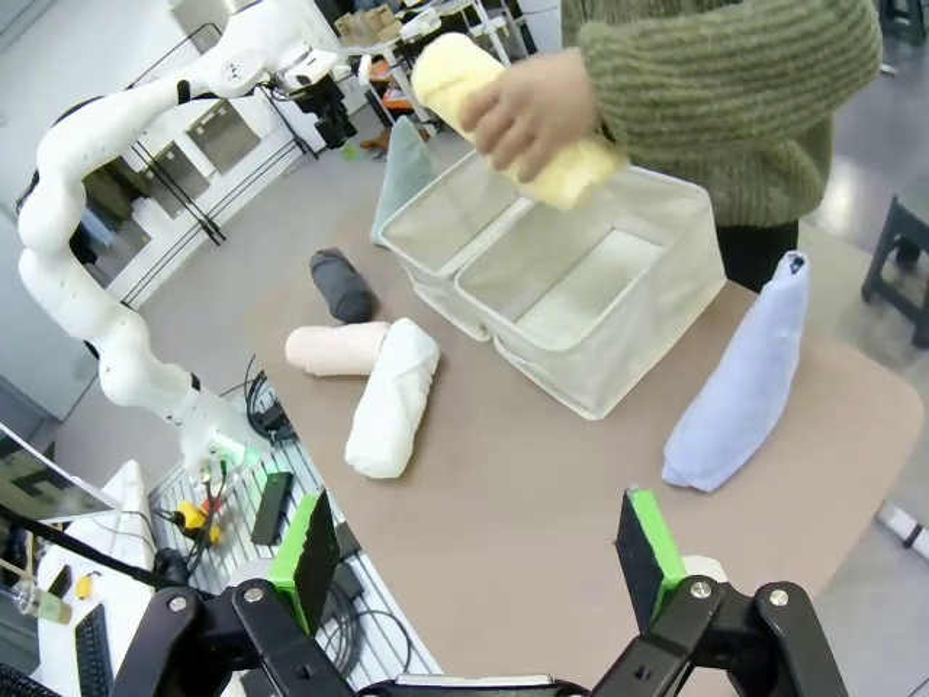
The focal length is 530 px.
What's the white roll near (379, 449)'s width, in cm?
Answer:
8.4
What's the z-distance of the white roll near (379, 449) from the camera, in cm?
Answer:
65.1
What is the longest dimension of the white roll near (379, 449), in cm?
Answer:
22.3
